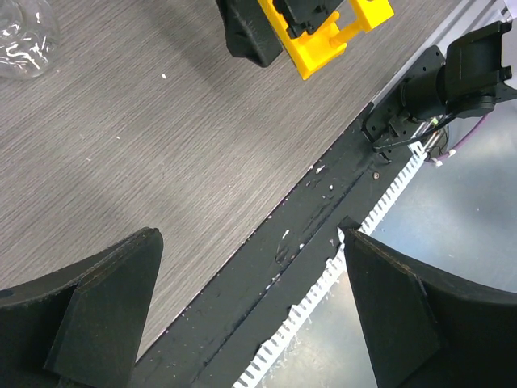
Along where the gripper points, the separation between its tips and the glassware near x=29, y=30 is 172 mm.
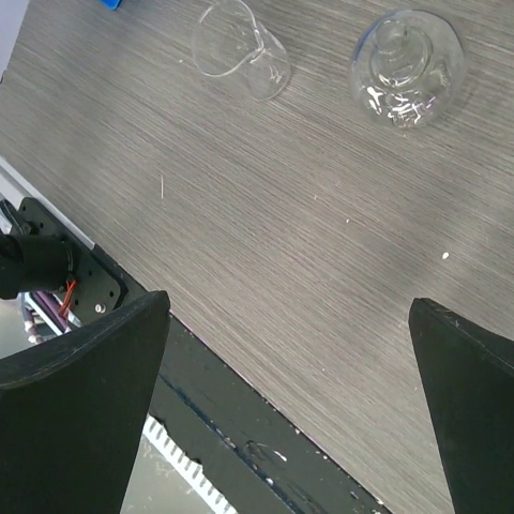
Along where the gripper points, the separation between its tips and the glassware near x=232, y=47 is 266 mm.
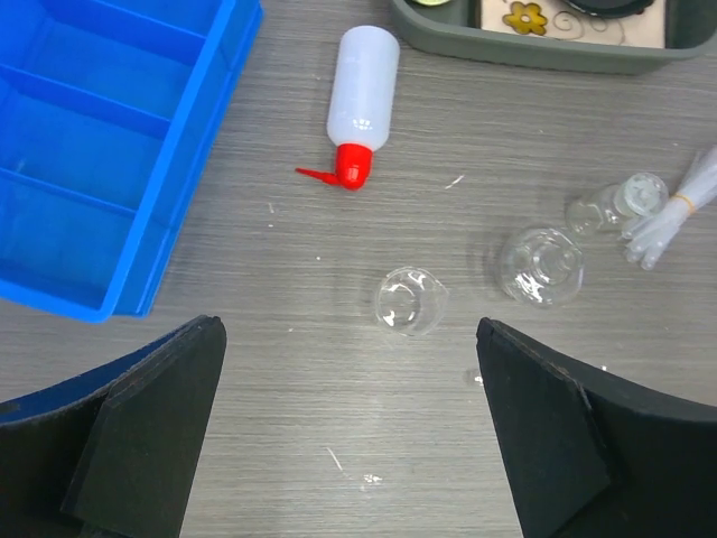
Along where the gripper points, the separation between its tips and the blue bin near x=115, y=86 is 338 mm.
